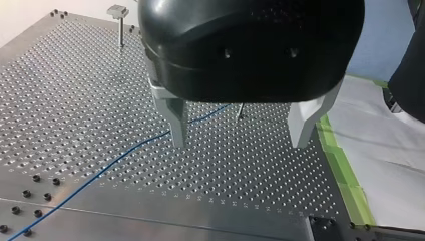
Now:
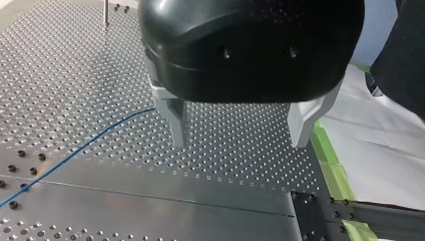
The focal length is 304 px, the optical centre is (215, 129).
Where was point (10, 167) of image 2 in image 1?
[25, 192]
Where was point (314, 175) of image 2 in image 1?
[332, 198]
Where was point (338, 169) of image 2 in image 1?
[358, 191]
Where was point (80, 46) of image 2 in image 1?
[96, 68]
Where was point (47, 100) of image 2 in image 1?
[63, 124]
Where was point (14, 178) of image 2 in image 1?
[28, 204]
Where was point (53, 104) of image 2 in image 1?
[68, 128]
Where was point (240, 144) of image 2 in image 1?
[254, 165]
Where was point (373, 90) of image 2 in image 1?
[391, 107]
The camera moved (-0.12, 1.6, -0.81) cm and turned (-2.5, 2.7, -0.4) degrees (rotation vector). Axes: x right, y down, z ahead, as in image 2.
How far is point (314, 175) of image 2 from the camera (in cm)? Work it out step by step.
Same point in image 1: (332, 198)
Lens distortion: small
Without the rotation = (332, 198) rotated by (2.5, -2.7, 0.4) degrees = (314, 184)
Disparity in y = 184 - 175 = 9 px, too small to triangulate
Depth ≈ 60.4 cm
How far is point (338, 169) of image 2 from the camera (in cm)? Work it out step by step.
Same point in image 1: (358, 191)
Lens distortion: small
Without the rotation = (358, 191) rotated by (2.5, -2.7, 0.4) degrees = (339, 177)
Disparity in y = 177 - 169 = 8 px, too small to triangulate
Depth ≈ 63.8 cm
